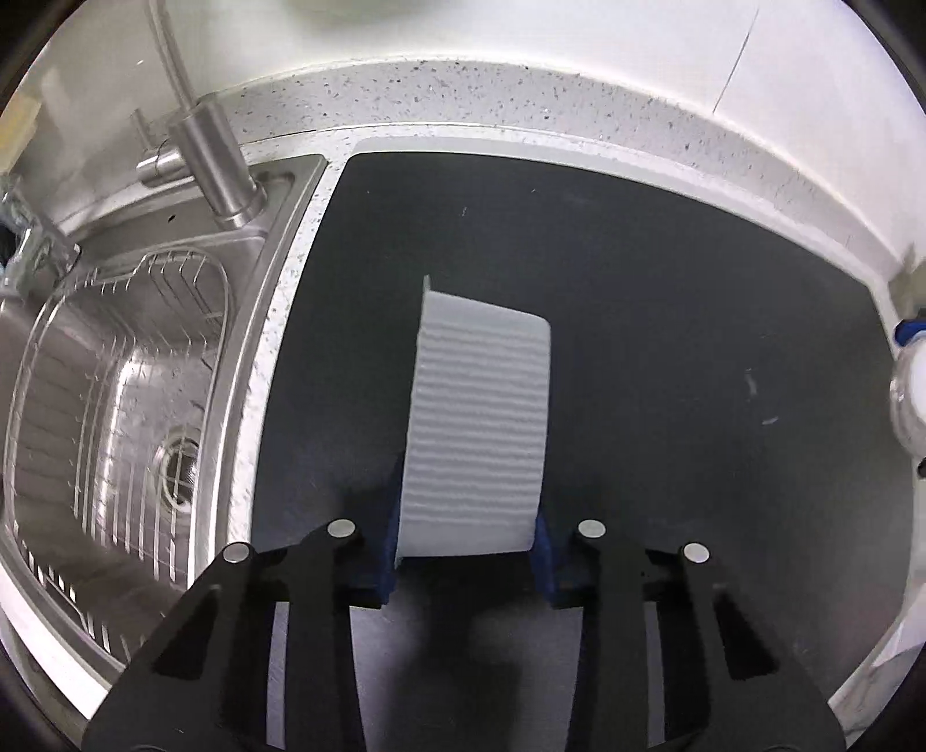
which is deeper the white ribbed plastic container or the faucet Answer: The faucet, it's more distant.
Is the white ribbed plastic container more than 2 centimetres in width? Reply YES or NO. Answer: YES
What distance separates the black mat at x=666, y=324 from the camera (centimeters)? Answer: The black mat sits about 16.5 centimetres away.
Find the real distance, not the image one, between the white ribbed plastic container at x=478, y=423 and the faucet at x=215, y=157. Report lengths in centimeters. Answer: roughly 20.9 centimetres
